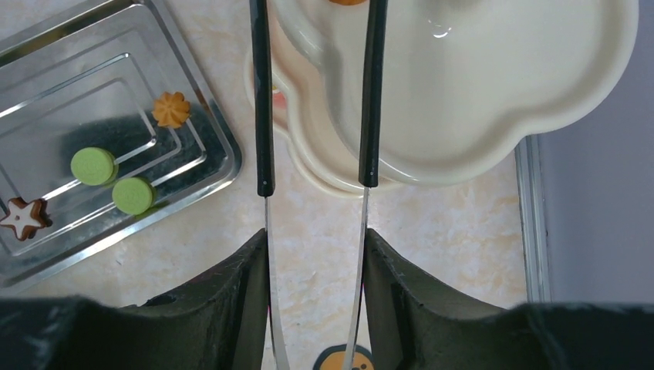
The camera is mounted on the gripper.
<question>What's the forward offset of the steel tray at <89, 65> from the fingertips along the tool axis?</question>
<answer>28.3 centimetres</answer>
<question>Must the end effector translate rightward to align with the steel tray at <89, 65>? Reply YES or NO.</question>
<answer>NO</answer>
